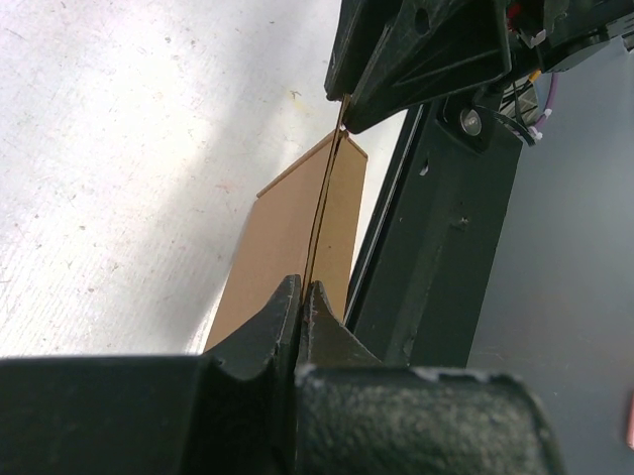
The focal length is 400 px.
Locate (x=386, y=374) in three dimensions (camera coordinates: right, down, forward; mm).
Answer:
(6, 11, 33)

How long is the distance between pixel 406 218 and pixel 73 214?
10.26 inches

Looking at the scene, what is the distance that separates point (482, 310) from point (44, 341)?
1.199ft

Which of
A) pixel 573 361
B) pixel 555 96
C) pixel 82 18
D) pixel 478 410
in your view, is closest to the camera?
pixel 478 410

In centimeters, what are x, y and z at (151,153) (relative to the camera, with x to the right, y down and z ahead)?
(-11.1, -5.6, 26.7)

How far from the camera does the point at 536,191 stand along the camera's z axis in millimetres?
457

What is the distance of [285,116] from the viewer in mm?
316

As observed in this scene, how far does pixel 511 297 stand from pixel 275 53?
0.34m

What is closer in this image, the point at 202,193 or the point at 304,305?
the point at 304,305

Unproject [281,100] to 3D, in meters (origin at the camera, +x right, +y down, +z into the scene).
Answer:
(-0.028, -0.109, 0.316)

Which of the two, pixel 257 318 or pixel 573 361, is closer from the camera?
pixel 257 318

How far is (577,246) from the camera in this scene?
487 mm

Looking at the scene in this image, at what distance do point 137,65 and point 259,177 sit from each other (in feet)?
0.37

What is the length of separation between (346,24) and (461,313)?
0.28m

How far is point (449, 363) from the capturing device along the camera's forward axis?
1.199 feet

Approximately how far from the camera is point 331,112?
338 mm

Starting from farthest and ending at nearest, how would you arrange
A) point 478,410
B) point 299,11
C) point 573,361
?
point 573,361 > point 299,11 > point 478,410

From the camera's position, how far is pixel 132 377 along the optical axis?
0.03 meters

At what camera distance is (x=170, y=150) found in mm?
273

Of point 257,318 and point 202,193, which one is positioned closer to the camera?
point 257,318

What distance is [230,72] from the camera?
11.79 inches

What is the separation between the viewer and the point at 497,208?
16.48 inches

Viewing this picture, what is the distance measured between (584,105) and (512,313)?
319mm
